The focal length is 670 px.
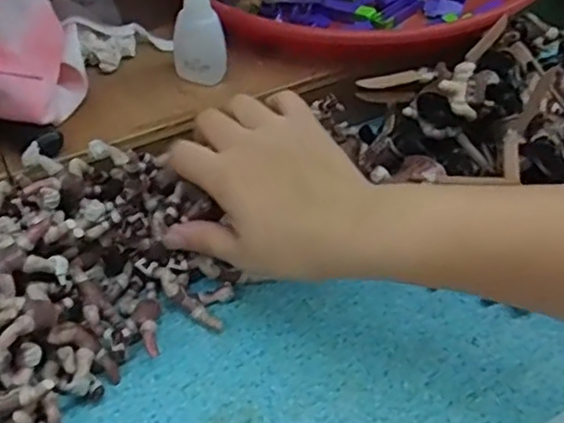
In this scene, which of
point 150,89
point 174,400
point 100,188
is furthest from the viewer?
point 150,89

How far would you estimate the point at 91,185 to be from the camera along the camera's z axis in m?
0.405

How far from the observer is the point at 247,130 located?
0.373 meters

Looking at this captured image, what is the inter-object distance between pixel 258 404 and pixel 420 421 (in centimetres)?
8.6

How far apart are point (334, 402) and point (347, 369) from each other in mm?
21

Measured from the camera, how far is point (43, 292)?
342 mm

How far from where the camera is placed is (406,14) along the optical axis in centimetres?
49.7

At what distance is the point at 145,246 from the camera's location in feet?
1.278

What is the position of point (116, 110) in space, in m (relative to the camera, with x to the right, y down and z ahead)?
(-0.108, -0.066, 0.427)

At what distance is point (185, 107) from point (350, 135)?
12.3cm

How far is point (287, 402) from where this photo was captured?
0.367 m

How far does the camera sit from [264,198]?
13.29 inches

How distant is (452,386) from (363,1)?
10.89 inches

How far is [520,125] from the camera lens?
43.2 cm

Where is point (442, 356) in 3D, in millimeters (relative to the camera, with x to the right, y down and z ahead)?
(91, 82, 392)

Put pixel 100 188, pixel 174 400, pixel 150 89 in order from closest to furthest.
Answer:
pixel 174 400
pixel 100 188
pixel 150 89

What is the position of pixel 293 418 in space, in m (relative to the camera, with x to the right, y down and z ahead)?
(0.005, 0.110, 0.362)

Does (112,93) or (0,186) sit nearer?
(0,186)

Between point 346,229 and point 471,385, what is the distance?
0.130 meters

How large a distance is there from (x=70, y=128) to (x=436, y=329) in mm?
253

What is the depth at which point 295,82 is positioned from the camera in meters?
0.444

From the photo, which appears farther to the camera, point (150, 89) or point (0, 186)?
point (150, 89)
